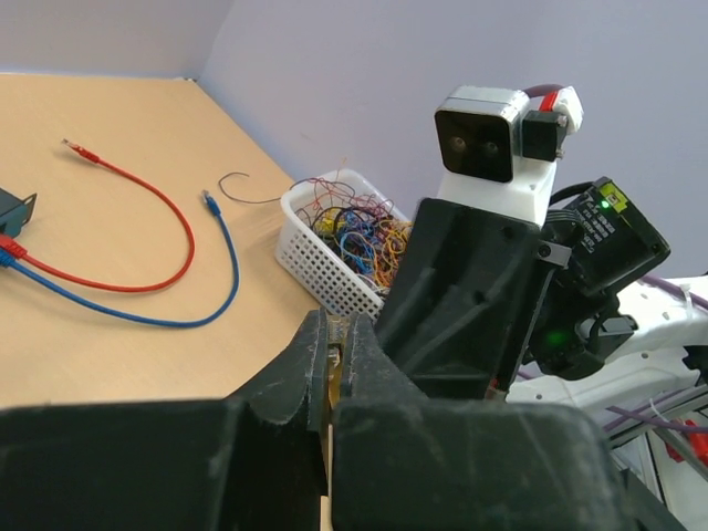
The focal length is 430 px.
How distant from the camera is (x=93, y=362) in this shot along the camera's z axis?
16.03 inches

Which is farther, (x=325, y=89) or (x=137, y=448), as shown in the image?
(x=325, y=89)

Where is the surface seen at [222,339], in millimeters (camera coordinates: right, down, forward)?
(-160, 80, 515)

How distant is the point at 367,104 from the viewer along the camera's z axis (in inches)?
30.27

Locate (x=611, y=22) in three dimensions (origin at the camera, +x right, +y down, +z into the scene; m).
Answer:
(0.356, -0.350, 0.601)

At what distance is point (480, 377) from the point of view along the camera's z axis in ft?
0.67

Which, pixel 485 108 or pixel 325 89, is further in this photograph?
pixel 325 89

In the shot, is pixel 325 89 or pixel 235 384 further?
pixel 325 89

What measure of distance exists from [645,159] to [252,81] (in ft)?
2.29

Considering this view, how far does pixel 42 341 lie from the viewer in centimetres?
39.2

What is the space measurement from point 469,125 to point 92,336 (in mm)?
402

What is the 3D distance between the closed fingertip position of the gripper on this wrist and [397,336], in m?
0.06

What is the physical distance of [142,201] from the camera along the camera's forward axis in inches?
22.74

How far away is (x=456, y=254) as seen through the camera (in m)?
0.22

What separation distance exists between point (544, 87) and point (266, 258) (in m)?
0.51

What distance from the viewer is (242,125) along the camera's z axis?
884mm

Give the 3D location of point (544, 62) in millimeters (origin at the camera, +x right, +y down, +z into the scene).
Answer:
(282, -315, 645)

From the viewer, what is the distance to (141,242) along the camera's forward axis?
534 mm

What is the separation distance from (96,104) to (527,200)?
68.0 cm

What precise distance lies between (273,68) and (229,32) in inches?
4.54

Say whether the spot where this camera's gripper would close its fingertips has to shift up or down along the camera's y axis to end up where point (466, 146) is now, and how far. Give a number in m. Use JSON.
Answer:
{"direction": "up", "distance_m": 0.082}

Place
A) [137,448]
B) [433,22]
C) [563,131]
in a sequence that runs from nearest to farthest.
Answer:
[137,448], [563,131], [433,22]

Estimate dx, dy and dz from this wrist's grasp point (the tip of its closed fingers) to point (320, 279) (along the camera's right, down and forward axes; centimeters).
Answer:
(-4.7, -0.5, 47.4)

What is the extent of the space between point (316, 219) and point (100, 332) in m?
0.36

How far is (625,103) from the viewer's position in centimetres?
62.6

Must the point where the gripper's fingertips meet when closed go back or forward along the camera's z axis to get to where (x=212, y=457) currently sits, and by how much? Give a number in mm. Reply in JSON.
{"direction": "back", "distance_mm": 112}

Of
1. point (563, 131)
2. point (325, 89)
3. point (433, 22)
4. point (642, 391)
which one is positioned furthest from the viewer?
point (325, 89)
